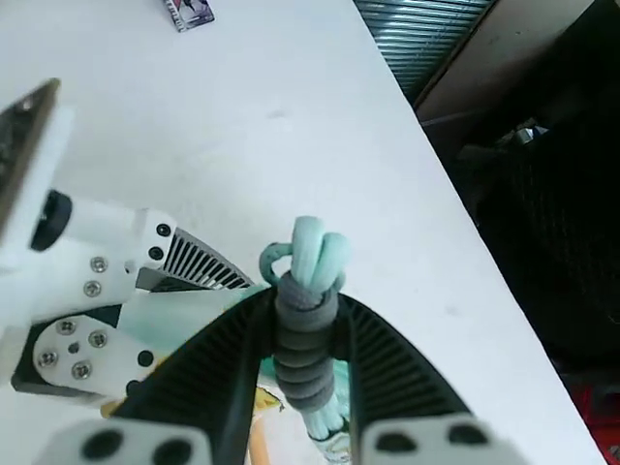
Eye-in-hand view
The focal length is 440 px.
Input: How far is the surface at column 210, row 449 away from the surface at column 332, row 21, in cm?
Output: 54.4 cm.
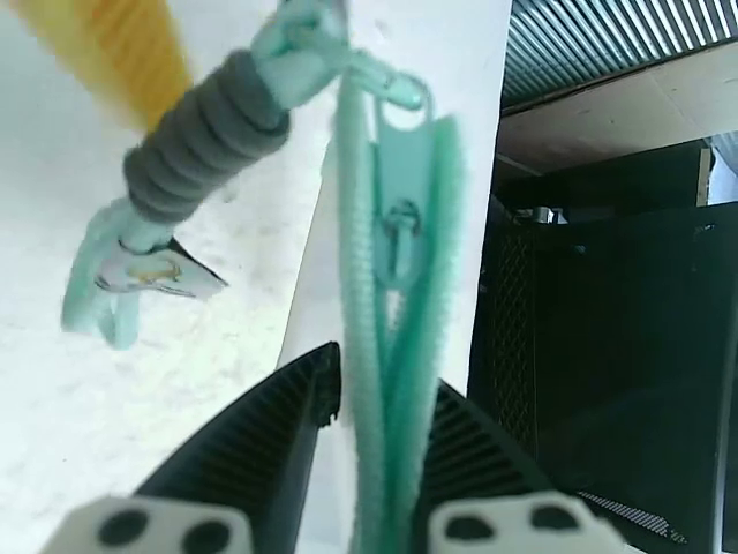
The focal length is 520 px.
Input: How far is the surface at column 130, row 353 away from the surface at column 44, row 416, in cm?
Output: 5.3 cm.
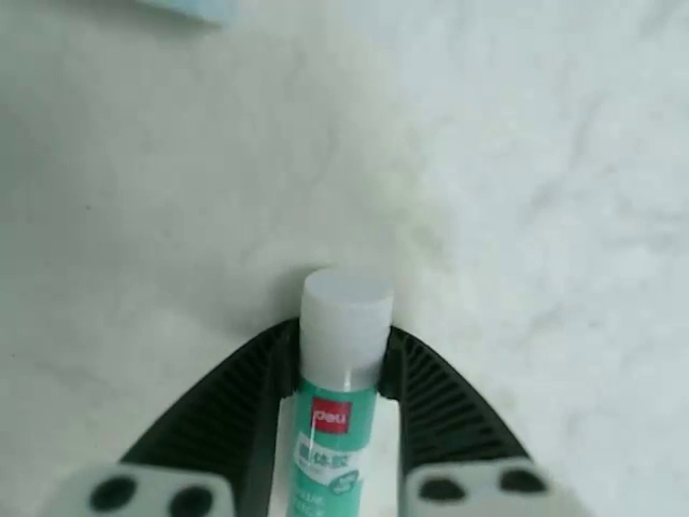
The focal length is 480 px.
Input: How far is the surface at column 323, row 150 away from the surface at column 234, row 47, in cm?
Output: 2.9 cm.
